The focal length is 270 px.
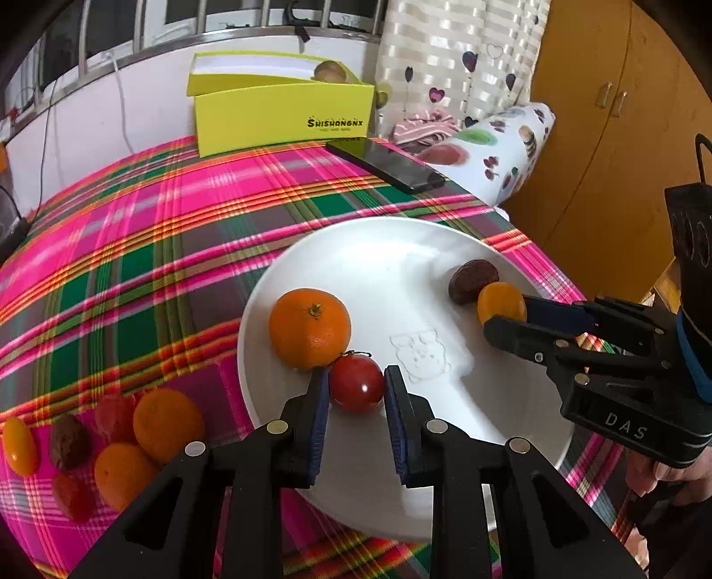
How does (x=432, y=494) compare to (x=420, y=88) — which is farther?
(x=420, y=88)

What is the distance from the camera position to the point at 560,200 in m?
0.67

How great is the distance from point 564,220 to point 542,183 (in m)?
0.14

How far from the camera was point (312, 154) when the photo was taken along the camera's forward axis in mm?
324

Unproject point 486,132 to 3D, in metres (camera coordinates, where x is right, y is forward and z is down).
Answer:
(0.283, 0.458, -0.367)

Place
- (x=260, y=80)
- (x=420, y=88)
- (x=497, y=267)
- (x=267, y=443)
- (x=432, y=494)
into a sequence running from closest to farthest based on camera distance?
1. (x=267, y=443)
2. (x=432, y=494)
3. (x=497, y=267)
4. (x=260, y=80)
5. (x=420, y=88)

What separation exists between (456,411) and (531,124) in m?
0.76

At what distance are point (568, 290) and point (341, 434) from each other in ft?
0.84

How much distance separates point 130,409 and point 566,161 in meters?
1.06

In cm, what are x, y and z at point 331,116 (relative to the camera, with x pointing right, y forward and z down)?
(-3.6, 34.6, -28.2)

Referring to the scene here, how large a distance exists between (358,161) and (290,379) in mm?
280

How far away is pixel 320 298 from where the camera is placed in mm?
125

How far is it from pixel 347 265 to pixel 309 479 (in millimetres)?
133

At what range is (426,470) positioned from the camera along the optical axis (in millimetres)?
65

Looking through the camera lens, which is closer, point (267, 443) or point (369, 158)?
point (267, 443)

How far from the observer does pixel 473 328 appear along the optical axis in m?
0.17

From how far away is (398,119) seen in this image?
58.5 centimetres

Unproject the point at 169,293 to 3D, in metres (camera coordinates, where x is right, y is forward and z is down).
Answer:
(-0.127, 0.157, -0.007)

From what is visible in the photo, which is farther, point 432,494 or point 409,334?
point 409,334

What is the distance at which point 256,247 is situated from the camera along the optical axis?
7.66 inches

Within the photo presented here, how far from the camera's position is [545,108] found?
53.2 centimetres

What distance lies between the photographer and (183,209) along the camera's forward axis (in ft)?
0.72

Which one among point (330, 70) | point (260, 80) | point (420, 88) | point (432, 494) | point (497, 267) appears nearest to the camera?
point (432, 494)
